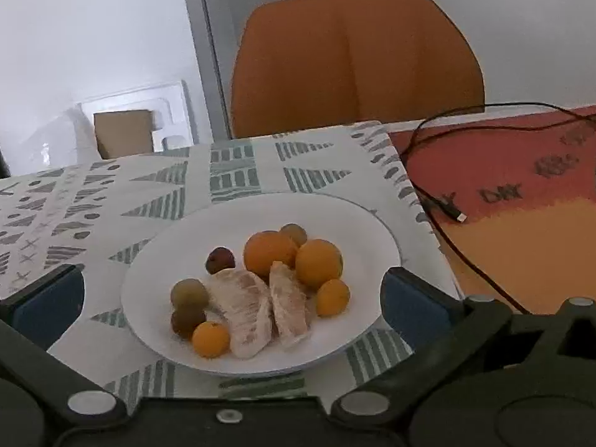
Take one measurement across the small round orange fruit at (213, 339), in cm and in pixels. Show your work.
Real size ≈ 2.6 cm
Edge pixels: (191, 339), (230, 339)
Apparent size = 230 - 191 = 39 px
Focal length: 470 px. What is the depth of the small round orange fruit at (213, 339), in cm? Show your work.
Depth = focal length * real size / apparent size = 470 * 2.6 / 39 = 31.3 cm
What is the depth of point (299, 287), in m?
0.327
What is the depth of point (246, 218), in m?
0.420
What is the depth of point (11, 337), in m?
0.071
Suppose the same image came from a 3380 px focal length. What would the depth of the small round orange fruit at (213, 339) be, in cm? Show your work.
Depth = focal length * real size / apparent size = 3380 * 2.6 / 39 = 225.3 cm
